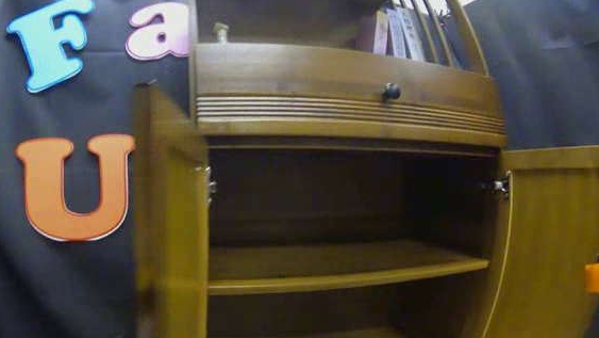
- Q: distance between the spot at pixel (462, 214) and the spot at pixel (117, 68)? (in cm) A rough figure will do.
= 90
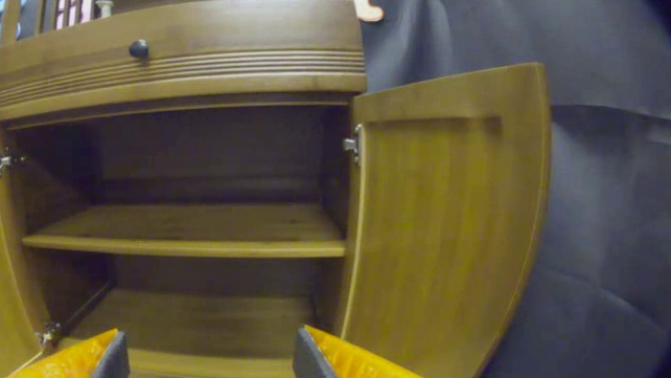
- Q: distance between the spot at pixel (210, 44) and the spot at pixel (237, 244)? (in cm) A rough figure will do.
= 10
